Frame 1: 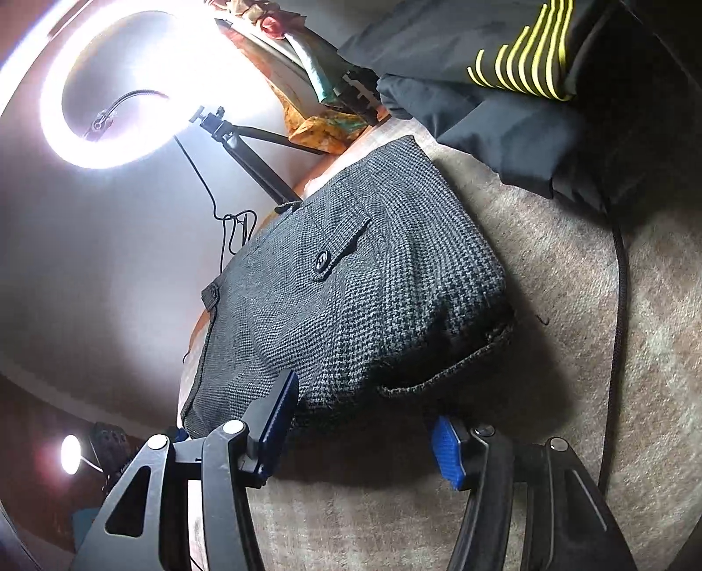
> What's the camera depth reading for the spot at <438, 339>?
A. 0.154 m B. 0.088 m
B
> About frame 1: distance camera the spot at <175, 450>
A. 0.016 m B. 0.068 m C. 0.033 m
B
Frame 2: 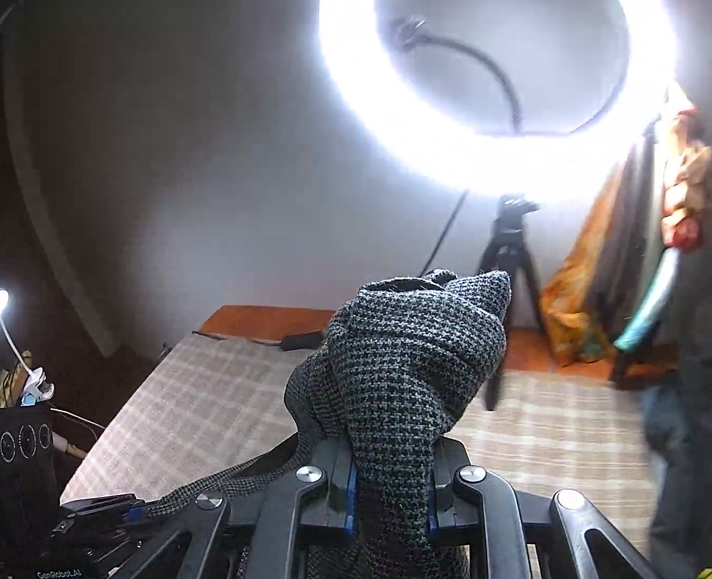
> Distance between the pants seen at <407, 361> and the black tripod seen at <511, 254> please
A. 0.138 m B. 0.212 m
B
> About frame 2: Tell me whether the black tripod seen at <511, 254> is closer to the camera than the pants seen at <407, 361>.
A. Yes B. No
B
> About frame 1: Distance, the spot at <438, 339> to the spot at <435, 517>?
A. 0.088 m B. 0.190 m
A
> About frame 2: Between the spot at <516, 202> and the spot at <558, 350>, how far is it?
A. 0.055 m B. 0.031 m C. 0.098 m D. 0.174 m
D
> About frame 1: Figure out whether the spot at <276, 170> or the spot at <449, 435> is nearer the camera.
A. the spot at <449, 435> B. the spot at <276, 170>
A
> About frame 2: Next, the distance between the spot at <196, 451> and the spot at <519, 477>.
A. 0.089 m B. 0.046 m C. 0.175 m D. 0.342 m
D
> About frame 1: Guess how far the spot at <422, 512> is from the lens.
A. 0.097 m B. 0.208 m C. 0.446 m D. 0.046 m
A
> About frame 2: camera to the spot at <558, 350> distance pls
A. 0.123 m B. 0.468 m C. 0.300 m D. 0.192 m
C
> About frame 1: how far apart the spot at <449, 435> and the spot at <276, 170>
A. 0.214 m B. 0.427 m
B
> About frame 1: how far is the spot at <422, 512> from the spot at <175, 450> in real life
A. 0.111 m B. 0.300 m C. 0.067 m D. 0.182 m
A
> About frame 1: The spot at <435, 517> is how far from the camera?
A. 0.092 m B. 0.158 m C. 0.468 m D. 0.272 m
A
